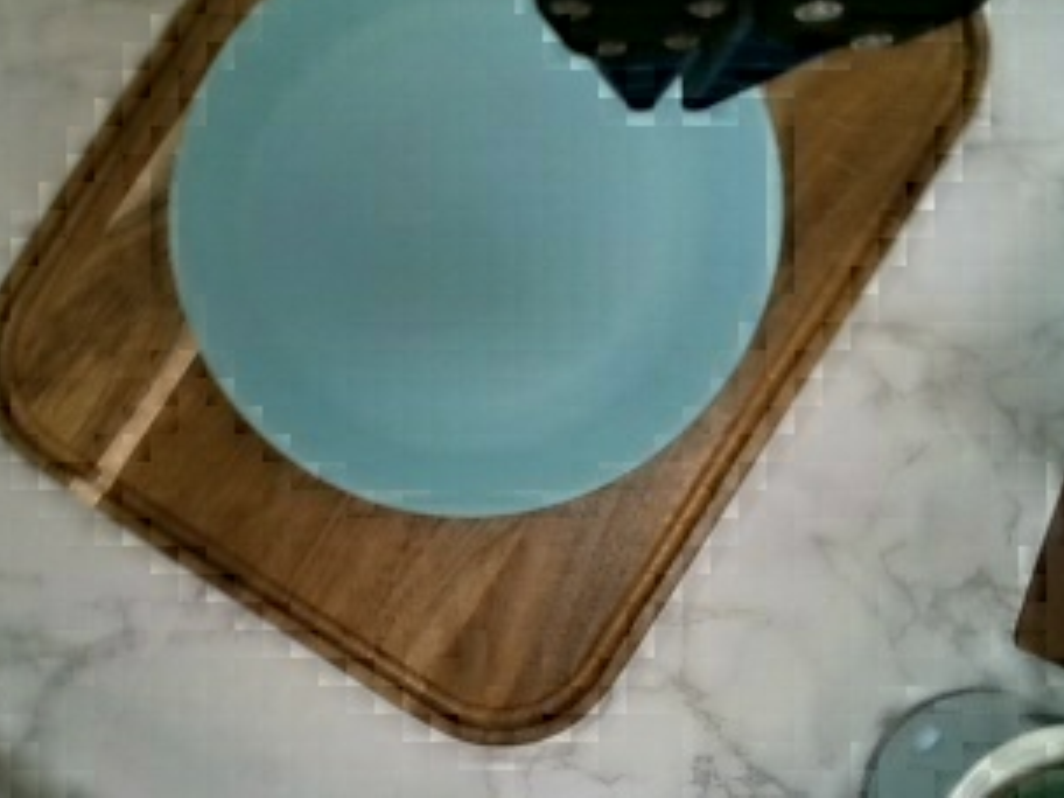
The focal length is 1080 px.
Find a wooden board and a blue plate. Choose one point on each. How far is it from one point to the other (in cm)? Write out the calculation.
Wooden board: at (484, 614), depth ≈ 46.4 cm
Blue plate: at (477, 246), depth ≈ 46.2 cm
Difference in the image plane ≈ 15.8 cm
Depth difference = 46.4 − 46.2 = 0.2 cm
Total distance = √(difference in the image plane² + depth difference²) = √(15.8² + 0.2²) = 15.8 cm
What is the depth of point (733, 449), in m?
0.457
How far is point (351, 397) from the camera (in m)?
0.458
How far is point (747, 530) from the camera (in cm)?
46.6
